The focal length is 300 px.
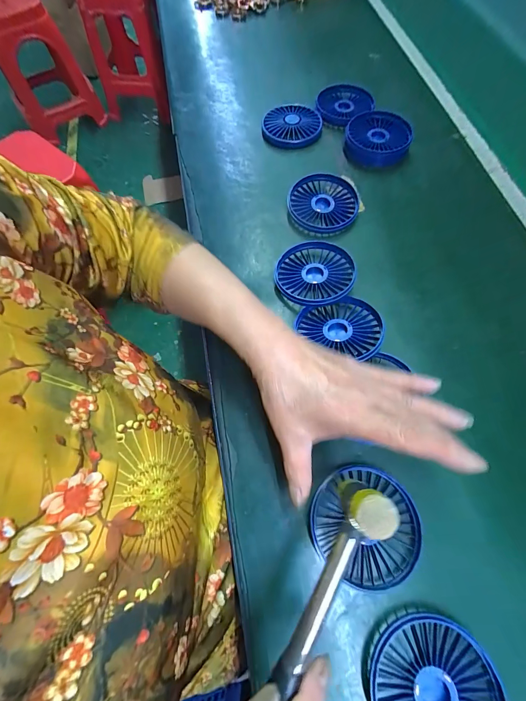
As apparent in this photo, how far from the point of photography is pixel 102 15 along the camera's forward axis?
3.424ft

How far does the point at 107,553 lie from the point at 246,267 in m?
0.295

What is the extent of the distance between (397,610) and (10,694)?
245mm

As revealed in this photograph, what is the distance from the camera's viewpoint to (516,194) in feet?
1.318

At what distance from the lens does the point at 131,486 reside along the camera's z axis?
166mm

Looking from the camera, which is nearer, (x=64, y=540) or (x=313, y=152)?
(x=64, y=540)

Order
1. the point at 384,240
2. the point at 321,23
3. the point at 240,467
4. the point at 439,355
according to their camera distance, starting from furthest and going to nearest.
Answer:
the point at 321,23
the point at 384,240
the point at 439,355
the point at 240,467

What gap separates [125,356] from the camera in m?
0.202

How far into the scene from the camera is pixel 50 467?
0.455ft

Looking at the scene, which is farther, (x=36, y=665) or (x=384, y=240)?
(x=384, y=240)

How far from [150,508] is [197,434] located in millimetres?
62

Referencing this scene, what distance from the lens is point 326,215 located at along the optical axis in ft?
1.258

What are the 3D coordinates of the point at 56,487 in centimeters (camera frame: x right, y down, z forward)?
(-9.6, 6.3, 13.9)

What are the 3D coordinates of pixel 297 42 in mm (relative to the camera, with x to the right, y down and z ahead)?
(67, -599, 584)

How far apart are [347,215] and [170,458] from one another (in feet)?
1.156

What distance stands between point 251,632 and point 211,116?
63.8cm

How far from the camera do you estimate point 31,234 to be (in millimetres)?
187

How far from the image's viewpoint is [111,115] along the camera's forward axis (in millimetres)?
1401

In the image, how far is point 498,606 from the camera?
0.769 feet

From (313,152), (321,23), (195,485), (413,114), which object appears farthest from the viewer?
(321,23)

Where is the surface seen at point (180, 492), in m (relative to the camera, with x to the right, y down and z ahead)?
(-0.052, 0.090, 0.190)

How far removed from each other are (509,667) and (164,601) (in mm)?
259

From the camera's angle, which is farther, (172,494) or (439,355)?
(439,355)
